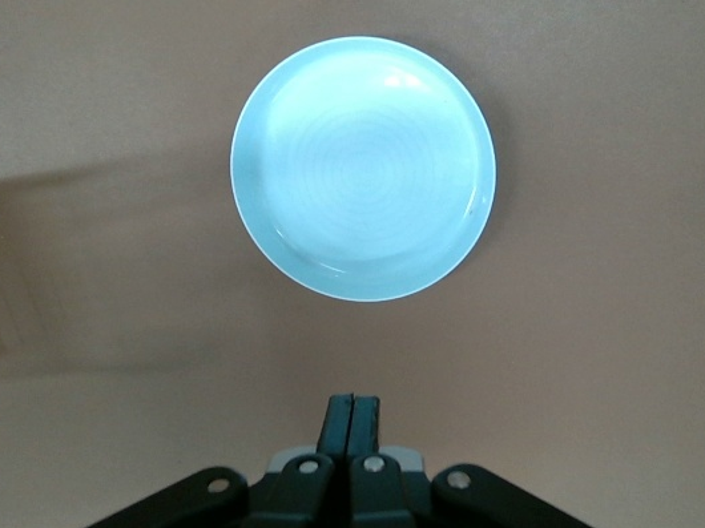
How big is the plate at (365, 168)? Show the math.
Real size ~ 18.3 cm
Edge pixels: (363, 37), (363, 301)
Apparent size = 301 - 37 = 264 px
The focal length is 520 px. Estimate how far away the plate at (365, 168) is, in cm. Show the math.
Depth = focal length * real size / apparent size = 520 * 18.3 / 264 = 36.0 cm
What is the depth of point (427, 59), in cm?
33.3
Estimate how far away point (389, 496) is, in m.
0.104
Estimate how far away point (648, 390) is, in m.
0.401
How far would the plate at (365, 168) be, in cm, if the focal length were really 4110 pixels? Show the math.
Depth = focal length * real size / apparent size = 4110 * 18.3 / 264 = 284.9 cm
